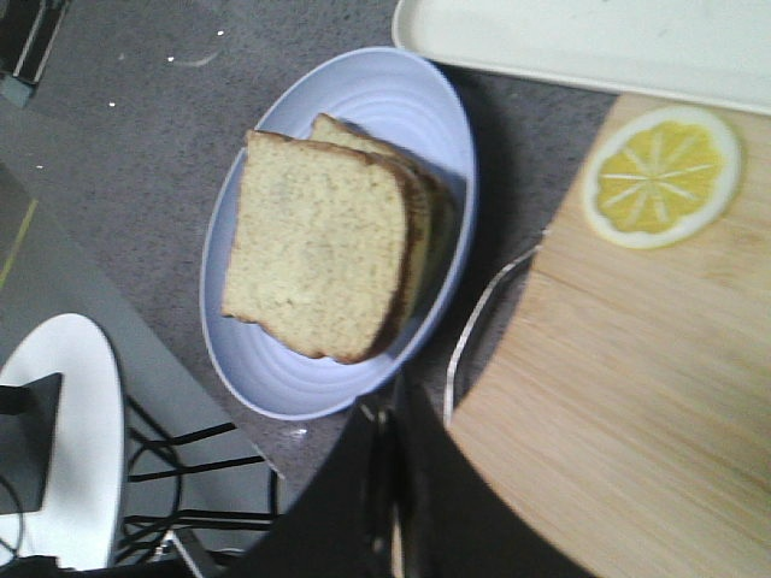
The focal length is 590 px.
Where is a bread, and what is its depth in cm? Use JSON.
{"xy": [328, 264], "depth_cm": 29.5}
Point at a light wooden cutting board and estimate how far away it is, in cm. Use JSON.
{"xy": [614, 418], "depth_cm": 22.9}
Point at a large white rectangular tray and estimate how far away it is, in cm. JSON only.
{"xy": [696, 51], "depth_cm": 25.2}
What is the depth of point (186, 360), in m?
0.46
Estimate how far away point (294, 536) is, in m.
0.07
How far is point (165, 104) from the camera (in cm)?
58.1
